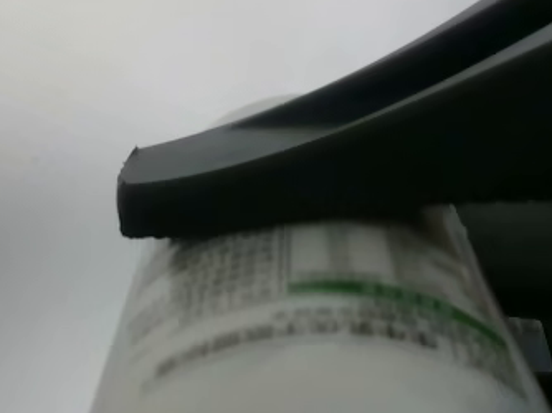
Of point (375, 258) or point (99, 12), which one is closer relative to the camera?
point (375, 258)

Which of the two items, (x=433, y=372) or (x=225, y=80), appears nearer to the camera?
(x=433, y=372)

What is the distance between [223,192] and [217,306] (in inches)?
0.82

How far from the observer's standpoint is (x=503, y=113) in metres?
0.113

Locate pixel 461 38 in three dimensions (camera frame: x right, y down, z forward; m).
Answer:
(0.024, -0.022, 0.134)

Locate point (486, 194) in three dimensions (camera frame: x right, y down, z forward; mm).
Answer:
(24, -1, 115)

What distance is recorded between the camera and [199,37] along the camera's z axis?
0.458m

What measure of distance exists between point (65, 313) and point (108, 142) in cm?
7.1

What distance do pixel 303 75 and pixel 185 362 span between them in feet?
1.466

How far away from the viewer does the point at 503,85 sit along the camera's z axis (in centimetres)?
11.2

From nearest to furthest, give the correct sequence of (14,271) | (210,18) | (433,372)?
(433,372) → (14,271) → (210,18)

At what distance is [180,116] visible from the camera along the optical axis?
0.452 meters

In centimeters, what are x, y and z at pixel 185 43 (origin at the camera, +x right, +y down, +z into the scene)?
(-4.0, -7.2, 45.1)

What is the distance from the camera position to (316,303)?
0.097 m

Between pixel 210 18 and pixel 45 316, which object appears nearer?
pixel 45 316

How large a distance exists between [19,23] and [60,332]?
121mm

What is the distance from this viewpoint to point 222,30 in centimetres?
47.1

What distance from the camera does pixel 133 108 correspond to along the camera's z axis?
426mm

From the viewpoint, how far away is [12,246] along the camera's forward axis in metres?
0.378

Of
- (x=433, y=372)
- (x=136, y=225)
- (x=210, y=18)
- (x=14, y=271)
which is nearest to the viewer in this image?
(x=433, y=372)

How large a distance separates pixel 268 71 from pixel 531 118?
400 mm

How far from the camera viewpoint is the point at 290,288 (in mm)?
100
